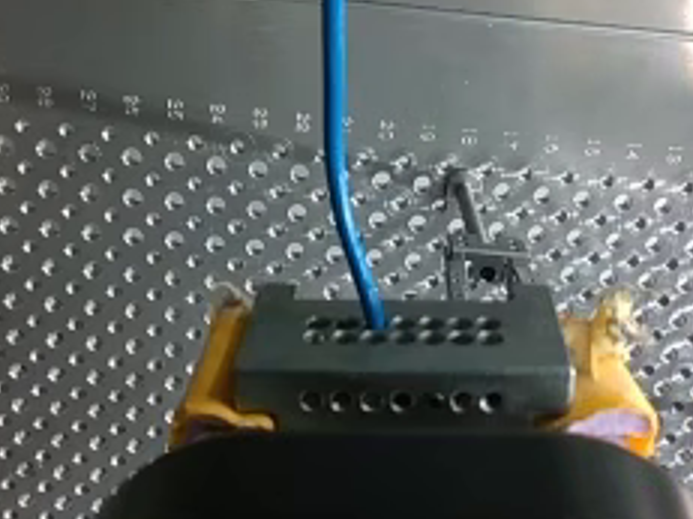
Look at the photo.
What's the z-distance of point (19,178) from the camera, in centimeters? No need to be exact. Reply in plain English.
The estimated depth of point (19,178) from the camera is 45 centimeters.
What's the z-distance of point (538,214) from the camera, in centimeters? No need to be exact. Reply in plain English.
The estimated depth of point (538,214) from the camera is 44 centimeters.
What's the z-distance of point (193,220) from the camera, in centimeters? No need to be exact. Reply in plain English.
The estimated depth of point (193,220) from the camera is 45 centimeters.
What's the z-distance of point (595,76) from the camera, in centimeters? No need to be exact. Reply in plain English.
The estimated depth of point (595,76) from the camera is 42 centimeters.
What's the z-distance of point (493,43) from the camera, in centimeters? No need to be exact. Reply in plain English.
The estimated depth of point (493,43) from the camera is 42 centimeters.
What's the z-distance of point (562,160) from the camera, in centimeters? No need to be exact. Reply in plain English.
The estimated depth of point (562,160) from the camera is 43 centimeters.
